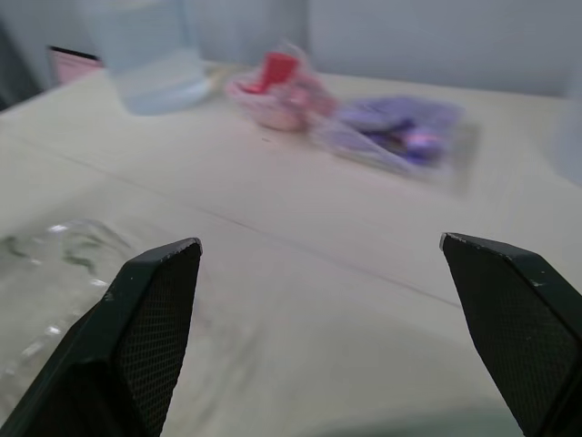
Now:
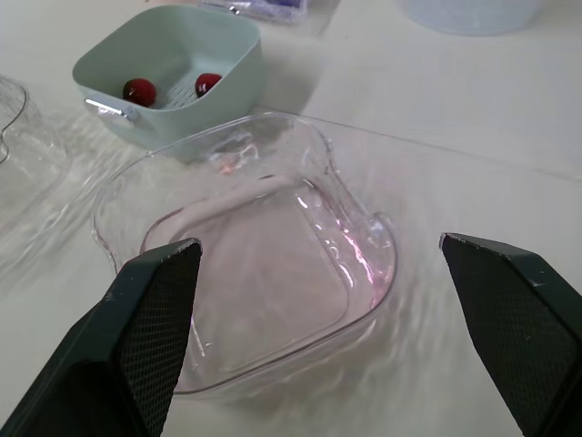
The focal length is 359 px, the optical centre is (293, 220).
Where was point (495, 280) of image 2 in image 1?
on the gripper
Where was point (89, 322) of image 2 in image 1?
on the gripper
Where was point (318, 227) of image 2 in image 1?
out of view
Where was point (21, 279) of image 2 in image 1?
out of view
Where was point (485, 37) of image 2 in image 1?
out of view
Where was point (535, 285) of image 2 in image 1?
on the gripper
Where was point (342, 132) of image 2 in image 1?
hidden
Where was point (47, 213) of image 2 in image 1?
hidden
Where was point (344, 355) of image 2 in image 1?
out of view
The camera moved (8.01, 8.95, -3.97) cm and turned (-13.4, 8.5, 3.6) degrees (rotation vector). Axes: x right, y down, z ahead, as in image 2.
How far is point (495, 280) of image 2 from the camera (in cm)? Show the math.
In image 1: it moves with the camera, so can't triangulate
Depth by eye ≈ 7.7 cm
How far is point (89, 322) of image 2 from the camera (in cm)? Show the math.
In image 1: it moves with the camera, so can't triangulate
Depth by eye ≈ 6.0 cm
